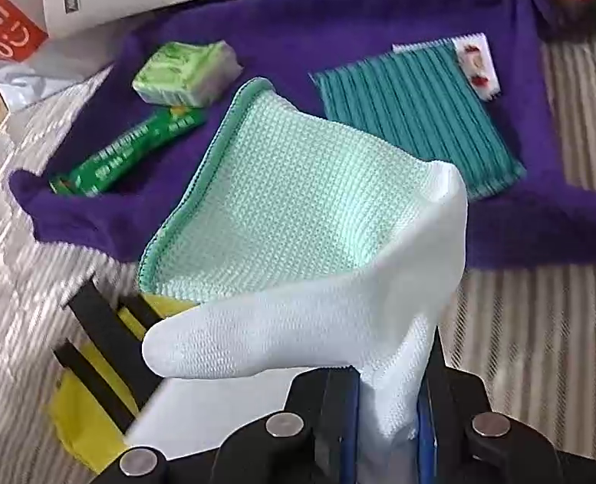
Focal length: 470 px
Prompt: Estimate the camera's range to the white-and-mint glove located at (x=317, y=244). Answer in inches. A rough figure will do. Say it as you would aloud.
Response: Five inches

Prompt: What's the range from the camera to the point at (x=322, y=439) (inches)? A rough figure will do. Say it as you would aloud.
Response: Three inches

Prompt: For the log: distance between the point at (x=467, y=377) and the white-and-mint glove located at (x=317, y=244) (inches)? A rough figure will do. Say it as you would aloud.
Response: Two inches

